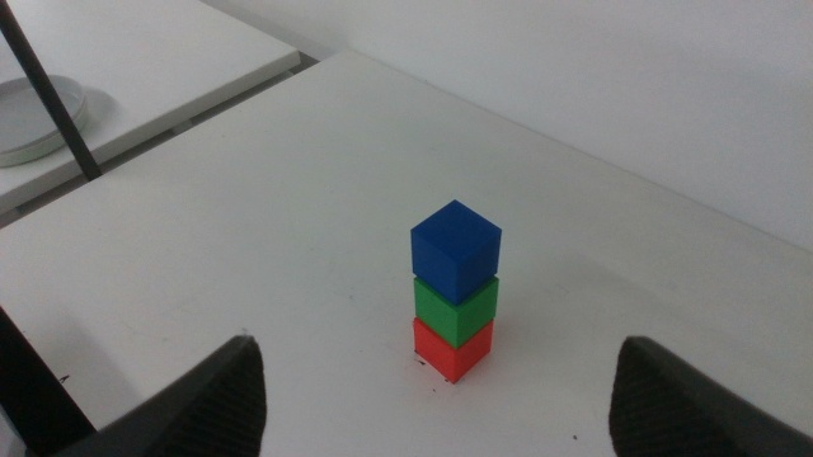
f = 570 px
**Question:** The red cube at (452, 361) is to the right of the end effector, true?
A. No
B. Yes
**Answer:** B

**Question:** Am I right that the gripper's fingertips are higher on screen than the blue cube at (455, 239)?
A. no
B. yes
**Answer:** A

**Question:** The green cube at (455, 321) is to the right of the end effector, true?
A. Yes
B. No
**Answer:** A

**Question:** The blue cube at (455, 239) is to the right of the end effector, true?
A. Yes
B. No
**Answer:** A

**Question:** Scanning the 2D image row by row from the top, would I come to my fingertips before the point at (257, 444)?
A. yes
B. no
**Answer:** A

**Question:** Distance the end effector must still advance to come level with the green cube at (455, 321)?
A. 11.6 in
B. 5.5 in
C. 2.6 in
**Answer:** A

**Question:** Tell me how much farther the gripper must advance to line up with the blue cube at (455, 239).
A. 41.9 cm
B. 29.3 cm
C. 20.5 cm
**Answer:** B

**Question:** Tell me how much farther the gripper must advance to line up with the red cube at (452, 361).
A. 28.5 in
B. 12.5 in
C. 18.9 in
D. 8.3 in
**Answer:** B

